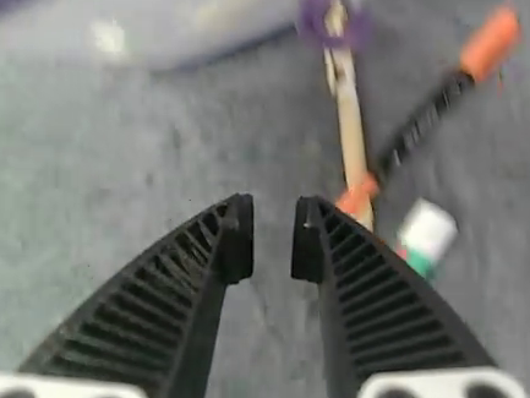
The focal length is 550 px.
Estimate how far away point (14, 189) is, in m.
0.352
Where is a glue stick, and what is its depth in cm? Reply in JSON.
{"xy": [429, 229], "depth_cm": 26.3}
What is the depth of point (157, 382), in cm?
7.7
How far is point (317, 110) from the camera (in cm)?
31.2
